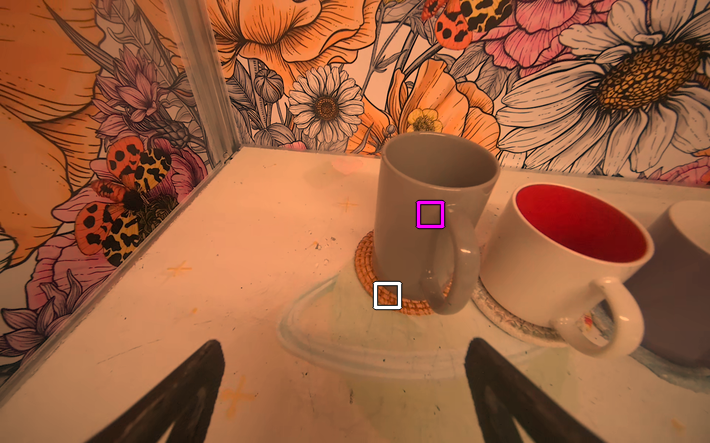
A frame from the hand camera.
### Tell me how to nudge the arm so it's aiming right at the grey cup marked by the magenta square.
The in-plane displacement between the gripper axis and the grey cup marked by the magenta square amounts to 0.055 meters right and 0.017 meters up.

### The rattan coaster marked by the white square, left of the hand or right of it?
To reach the rattan coaster marked by the white square, the hand has to go right.

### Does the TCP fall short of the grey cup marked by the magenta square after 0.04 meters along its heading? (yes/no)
Yes.

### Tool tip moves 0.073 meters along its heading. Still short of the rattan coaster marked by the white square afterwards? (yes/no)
Yes.

